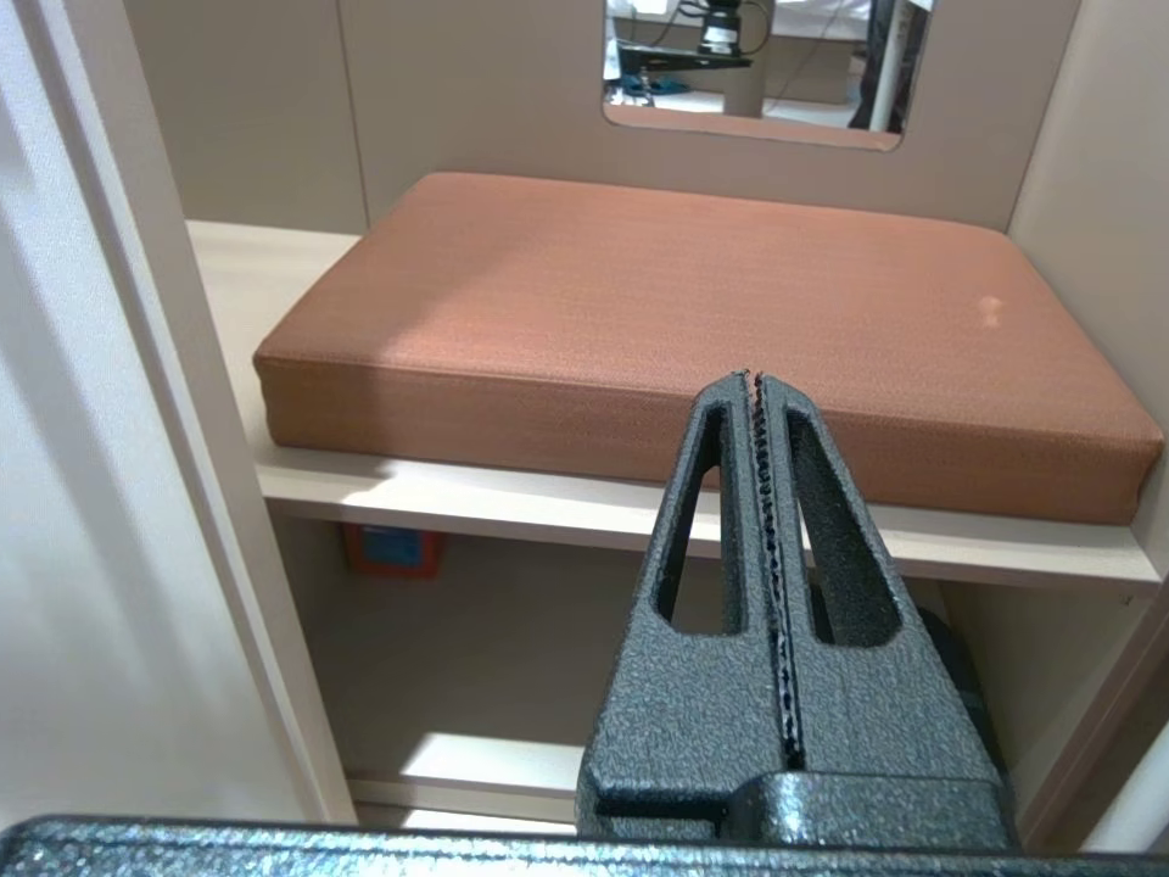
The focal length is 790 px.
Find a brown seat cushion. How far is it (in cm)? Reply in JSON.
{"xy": [510, 336], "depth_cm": 60.6}
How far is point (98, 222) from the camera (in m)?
0.36
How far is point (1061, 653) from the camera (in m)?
0.73
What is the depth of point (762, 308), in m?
0.68
